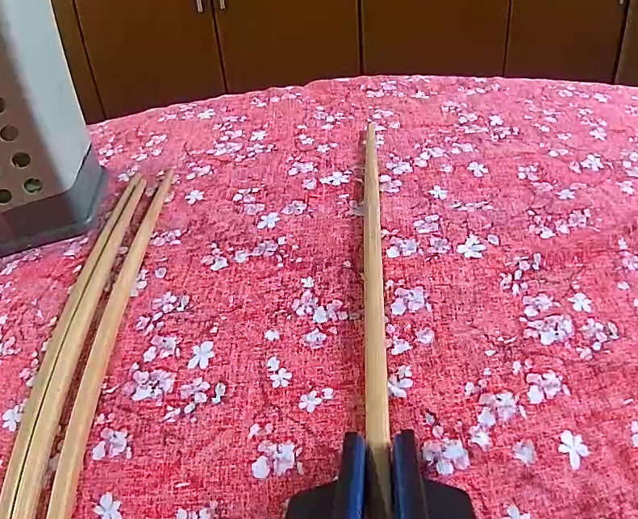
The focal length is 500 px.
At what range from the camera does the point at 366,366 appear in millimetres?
142

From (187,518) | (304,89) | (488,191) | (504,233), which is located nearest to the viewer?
(187,518)

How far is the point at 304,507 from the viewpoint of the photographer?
0.292 feet

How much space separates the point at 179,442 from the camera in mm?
131

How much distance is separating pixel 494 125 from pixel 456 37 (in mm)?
1166

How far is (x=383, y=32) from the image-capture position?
1241 millimetres

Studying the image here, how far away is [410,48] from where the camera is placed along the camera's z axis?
1272 millimetres

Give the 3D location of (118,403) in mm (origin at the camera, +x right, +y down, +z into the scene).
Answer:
(-64, 43, 144)

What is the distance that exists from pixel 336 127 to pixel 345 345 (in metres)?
0.146

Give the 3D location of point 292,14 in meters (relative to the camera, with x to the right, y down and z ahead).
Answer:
(-0.084, -0.645, 1.198)

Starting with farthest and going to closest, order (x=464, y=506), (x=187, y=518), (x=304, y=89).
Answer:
(x=304, y=89)
(x=187, y=518)
(x=464, y=506)

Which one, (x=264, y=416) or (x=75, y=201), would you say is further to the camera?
(x=75, y=201)

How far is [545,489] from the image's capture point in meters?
0.107

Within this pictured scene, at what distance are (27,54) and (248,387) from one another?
15.8cm

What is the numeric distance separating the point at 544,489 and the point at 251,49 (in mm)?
1330

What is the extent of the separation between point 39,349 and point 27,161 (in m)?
0.085

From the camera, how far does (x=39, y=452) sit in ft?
0.418

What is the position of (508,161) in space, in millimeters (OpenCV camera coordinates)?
(89, -49, 225)

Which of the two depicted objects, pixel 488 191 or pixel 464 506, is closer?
pixel 464 506

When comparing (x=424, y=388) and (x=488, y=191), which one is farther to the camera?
(x=488, y=191)

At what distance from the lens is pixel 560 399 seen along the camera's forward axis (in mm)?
126

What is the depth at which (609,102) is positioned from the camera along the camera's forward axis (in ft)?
0.930

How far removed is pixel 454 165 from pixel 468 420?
135 mm
